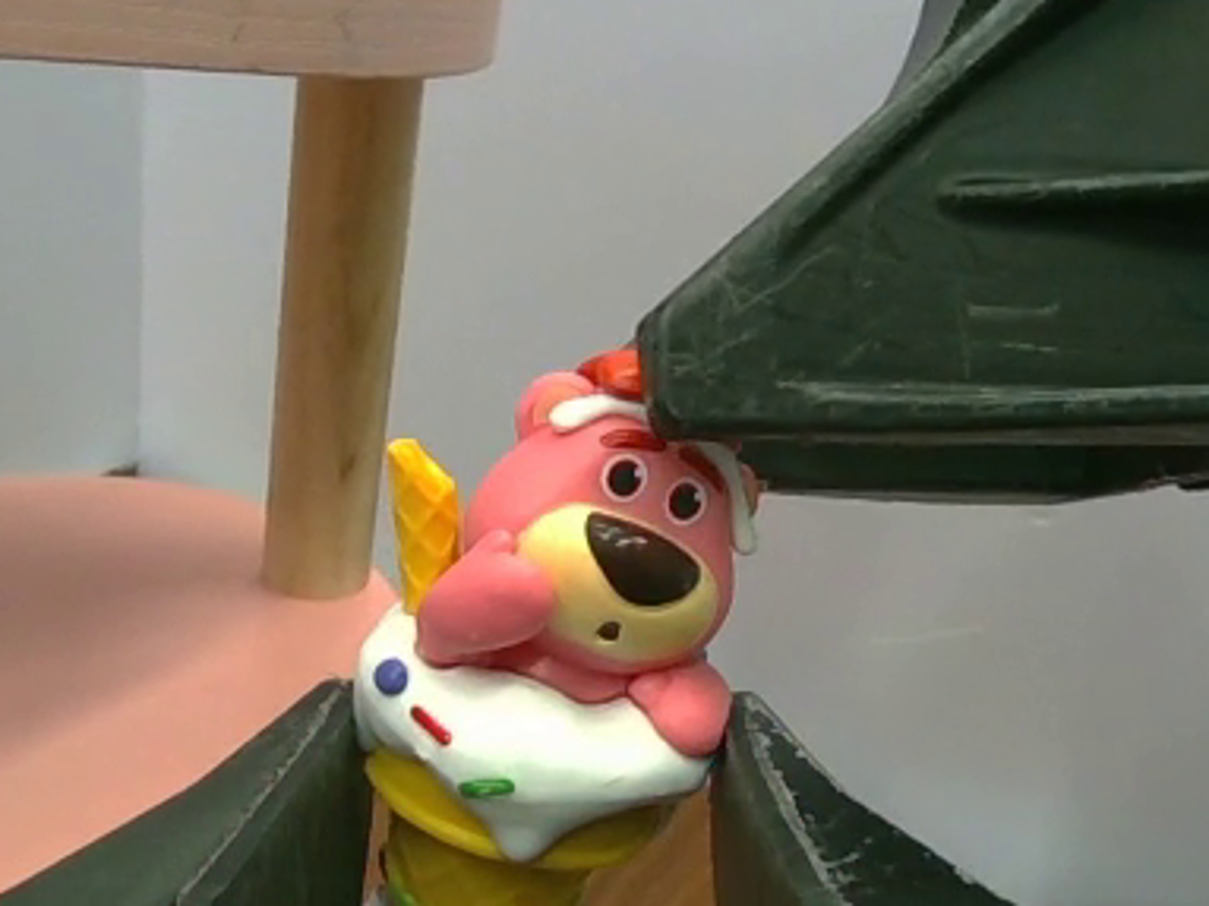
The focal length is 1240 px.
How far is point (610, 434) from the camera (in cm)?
12.4
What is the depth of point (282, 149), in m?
0.716
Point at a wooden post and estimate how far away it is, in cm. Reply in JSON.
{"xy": [355, 121], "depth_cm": 28.4}
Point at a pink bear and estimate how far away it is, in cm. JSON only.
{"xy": [607, 531], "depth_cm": 12.0}
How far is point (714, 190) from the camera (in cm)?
59.2
